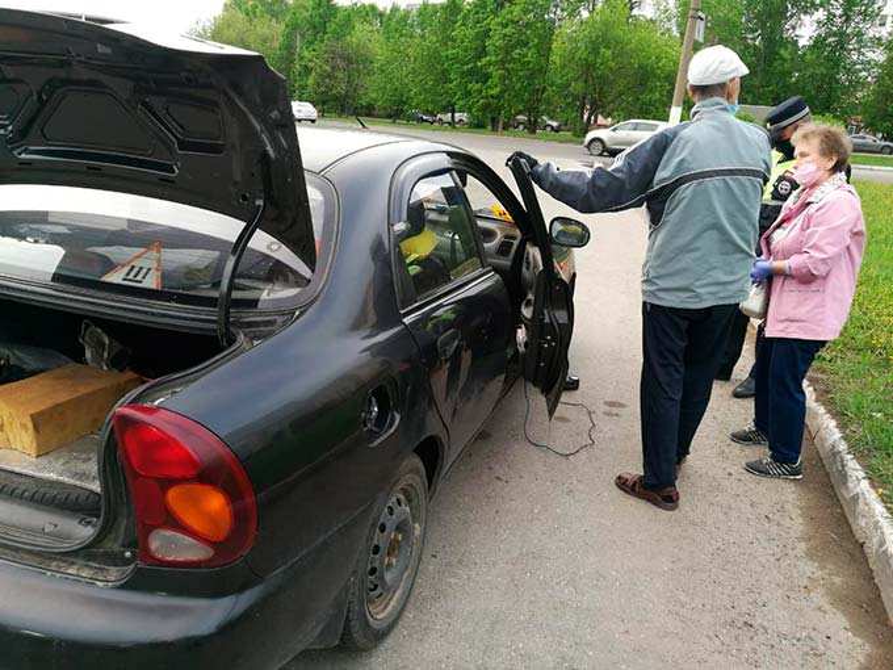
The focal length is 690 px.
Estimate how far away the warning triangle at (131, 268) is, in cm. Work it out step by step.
Opposite edges: (102, 278), (162, 277)
Real span ≈ 19.7 cm
Apparent span = sqrt((162 - 102)^2 + (278 - 277)^2) = 60 px
Depth = focal length * real span / apparent span = 690 * 19.7 / 60 = 226.6 cm
